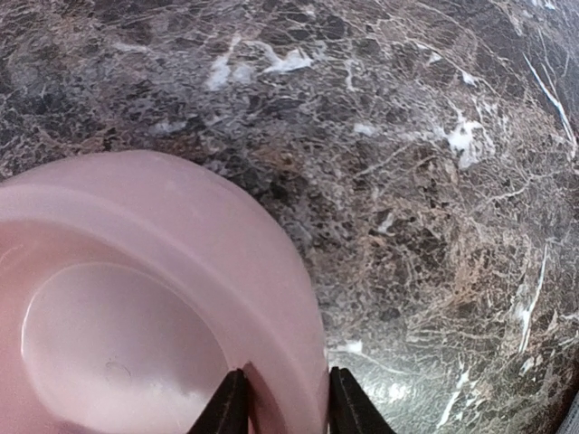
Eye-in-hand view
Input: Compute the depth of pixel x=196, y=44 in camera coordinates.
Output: Roughly 11.0 centimeters from the viewpoint.
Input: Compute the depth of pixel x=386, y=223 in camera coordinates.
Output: Roughly 12.5 centimeters from the viewpoint.
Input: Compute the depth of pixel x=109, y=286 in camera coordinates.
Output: Roughly 9.7 centimeters from the viewpoint.
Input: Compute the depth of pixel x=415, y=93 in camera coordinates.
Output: Roughly 12.6 centimeters from the viewpoint.
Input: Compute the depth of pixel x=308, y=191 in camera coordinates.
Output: Roughly 12.0 centimeters from the viewpoint.
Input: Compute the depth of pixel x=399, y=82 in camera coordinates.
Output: Roughly 12.5 centimeters from the viewpoint.
